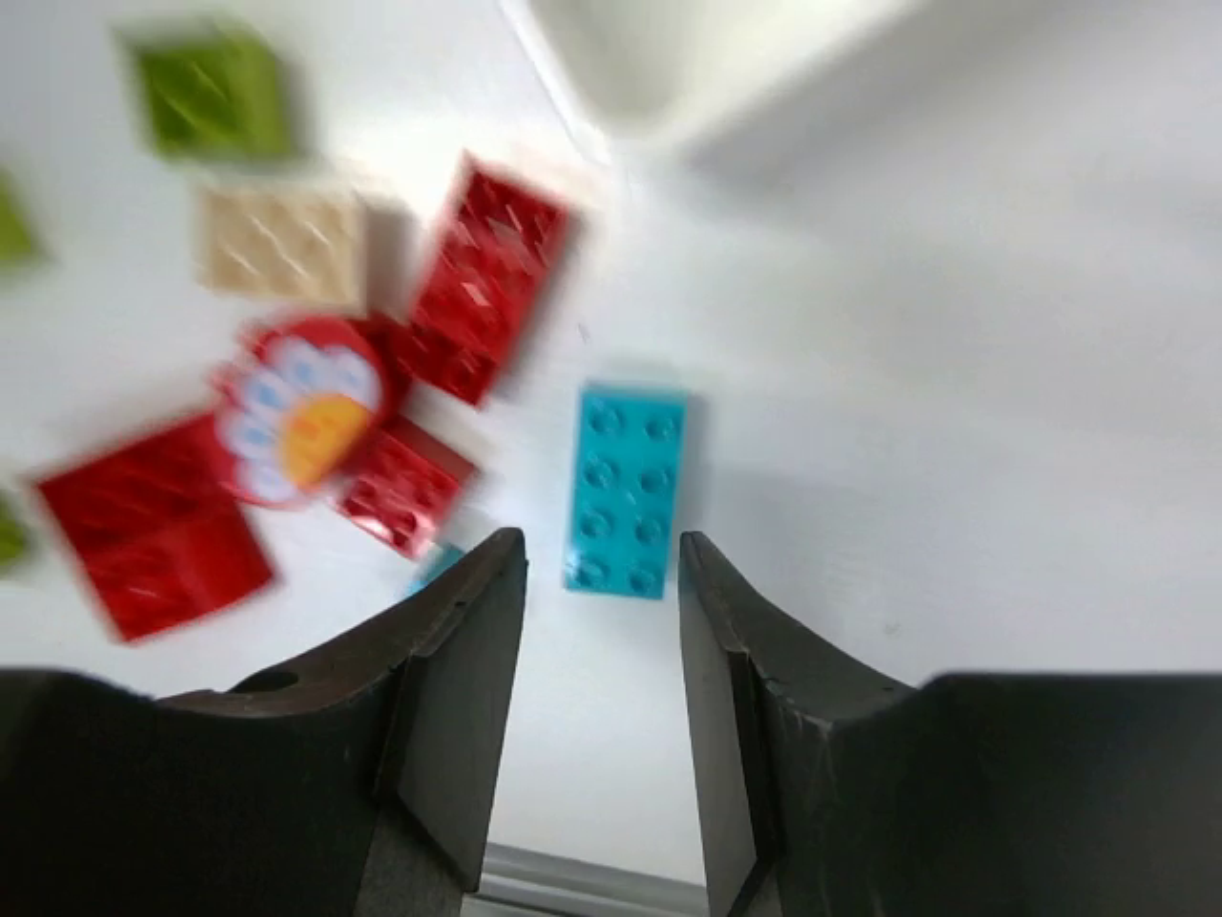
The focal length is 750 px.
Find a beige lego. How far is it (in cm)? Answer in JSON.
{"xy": [277, 243], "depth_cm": 20.6}
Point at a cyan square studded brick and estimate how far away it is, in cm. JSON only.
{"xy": [631, 434], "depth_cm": 21.7}
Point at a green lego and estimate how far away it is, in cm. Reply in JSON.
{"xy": [210, 85], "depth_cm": 19.8}
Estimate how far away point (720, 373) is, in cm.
22.9
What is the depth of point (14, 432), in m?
0.248
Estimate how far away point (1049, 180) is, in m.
0.209
